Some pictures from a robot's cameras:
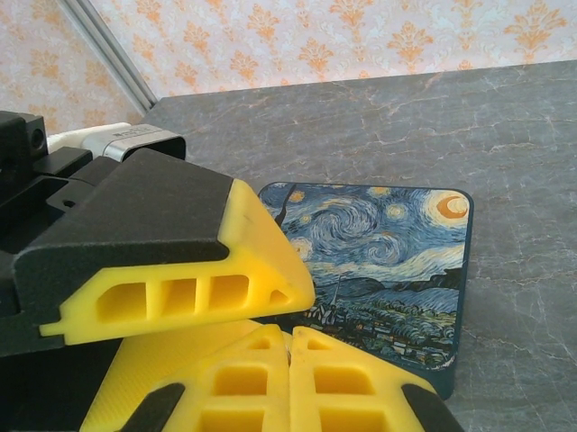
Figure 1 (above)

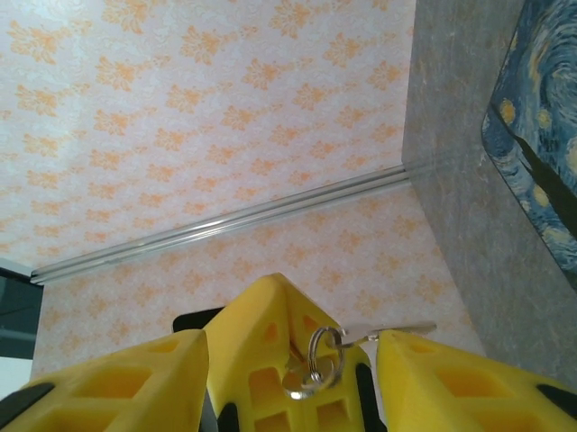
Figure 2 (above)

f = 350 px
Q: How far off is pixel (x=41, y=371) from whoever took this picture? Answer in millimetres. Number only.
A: 810
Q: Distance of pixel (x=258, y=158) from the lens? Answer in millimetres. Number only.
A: 689
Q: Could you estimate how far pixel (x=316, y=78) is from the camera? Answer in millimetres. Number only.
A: 546
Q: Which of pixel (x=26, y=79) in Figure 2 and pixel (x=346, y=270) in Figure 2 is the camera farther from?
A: pixel (x=346, y=270) in Figure 2
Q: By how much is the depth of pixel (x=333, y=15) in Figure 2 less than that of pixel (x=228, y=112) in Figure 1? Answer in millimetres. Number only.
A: 141
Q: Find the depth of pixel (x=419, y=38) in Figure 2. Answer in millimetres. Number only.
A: 466
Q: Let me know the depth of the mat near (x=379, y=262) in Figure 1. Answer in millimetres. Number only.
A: 233
